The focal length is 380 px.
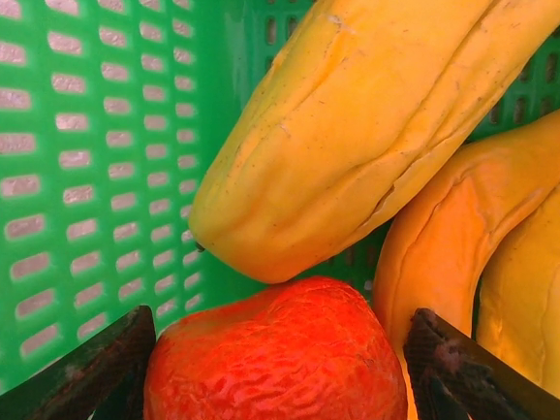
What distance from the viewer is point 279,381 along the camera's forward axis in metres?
0.066

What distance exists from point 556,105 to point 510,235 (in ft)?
0.137

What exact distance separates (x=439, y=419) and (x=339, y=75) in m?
0.073

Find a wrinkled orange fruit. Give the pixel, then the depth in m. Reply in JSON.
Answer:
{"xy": [271, 367], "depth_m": 0.068}

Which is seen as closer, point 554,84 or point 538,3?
point 538,3

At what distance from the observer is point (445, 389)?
3.11 inches

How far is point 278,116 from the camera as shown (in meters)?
0.084

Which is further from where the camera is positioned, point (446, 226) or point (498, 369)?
point (446, 226)

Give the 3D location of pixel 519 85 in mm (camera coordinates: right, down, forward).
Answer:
(70, -36, 110)

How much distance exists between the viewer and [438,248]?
0.097 meters

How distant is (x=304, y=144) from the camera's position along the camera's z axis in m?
0.082

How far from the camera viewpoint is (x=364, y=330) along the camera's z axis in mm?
78

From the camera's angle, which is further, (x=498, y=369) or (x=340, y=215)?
(x=340, y=215)

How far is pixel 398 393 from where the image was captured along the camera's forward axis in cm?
7.6

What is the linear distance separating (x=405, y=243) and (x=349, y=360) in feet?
0.133

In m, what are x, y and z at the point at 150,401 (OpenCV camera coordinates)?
(-0.025, 0.037, 0.074)

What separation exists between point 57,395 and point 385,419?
0.056 meters

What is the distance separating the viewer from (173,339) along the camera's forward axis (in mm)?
81
